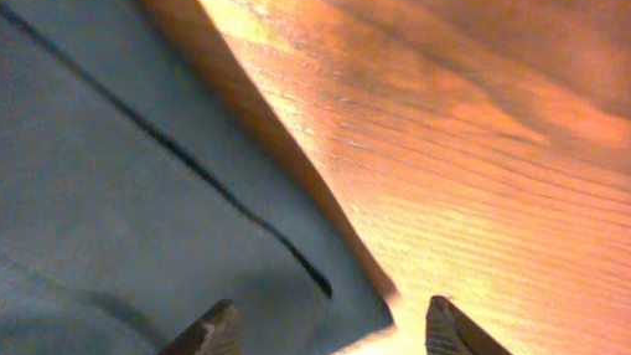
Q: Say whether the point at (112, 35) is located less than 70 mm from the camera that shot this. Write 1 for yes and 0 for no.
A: 0
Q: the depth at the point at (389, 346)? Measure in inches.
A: 7.1 in.
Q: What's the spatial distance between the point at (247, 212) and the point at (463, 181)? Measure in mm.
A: 90 mm.
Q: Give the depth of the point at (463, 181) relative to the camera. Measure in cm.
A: 16.6 cm.
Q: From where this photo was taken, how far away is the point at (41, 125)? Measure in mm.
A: 154 mm.
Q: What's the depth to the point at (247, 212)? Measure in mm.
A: 165 mm.
